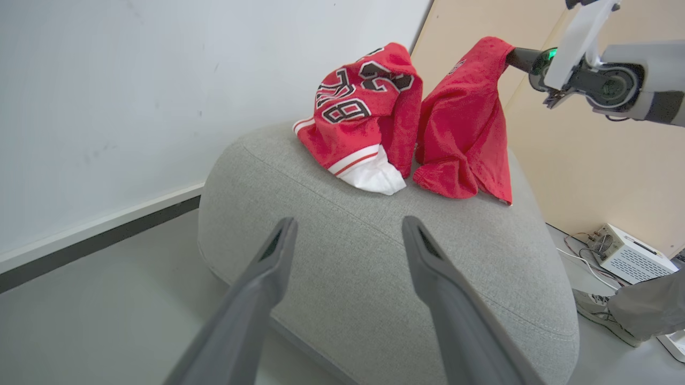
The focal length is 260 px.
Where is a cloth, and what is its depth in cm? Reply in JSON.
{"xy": [357, 134], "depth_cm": 32.2}
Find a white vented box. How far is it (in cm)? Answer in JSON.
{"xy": [631, 258], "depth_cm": 112.3}
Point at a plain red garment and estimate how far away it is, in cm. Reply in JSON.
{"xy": [462, 156], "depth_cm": 34.0}
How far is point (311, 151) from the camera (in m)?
0.340
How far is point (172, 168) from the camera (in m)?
0.555
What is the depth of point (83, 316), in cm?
39.9
